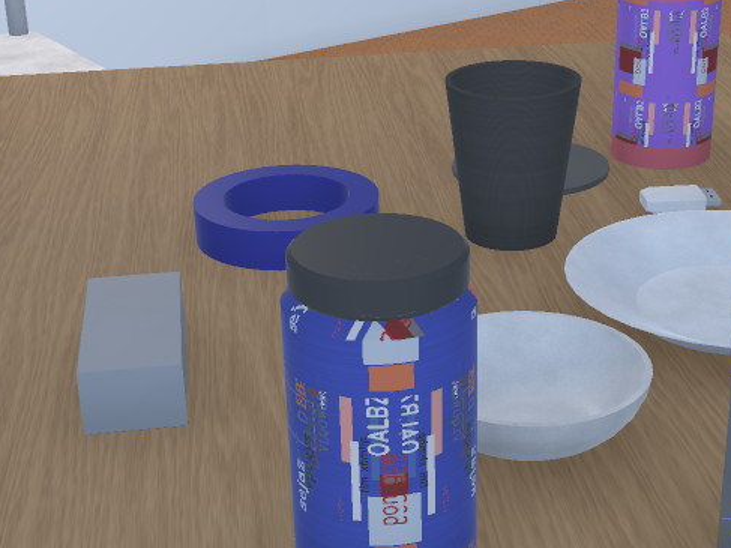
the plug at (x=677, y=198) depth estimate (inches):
33.9
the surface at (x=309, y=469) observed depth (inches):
19.9
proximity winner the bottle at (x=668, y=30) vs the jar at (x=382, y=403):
jar
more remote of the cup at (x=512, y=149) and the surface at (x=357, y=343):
cup at (x=512, y=149)
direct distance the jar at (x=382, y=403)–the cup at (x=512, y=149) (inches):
13.1
